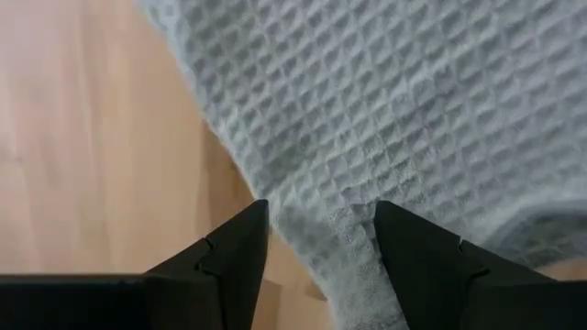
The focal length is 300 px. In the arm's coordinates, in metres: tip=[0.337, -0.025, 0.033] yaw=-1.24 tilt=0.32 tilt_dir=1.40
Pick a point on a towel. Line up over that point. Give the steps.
Towel: at (400, 101)
Going straight down, the gripper lands at: (331, 206)
Error right in the picture ~ 0.025 m
Error up in the picture ~ 0.043 m
Picture right, in the arm's axes = (cos(yaw), sin(yaw)) = (cos(-1.24), sin(-1.24)) = (0.325, -0.946)
Picture up, in the arm's axes = (-sin(yaw), cos(yaw)) = (0.946, 0.325)
Move = error right * picture right + error up * picture up = 0.025 * (0.325, -0.946) + 0.043 * (0.946, 0.325) = (0.049, -0.010) m
Target = tip + move = (0.337, -0.025) + (0.049, -0.010) = (0.386, -0.035) m
Length of the move = sqrt(0.049**2 + (-0.010)**2) = 0.050 m
Lined up already (within 0.02 m)? 0.050 >= 0.02, so no
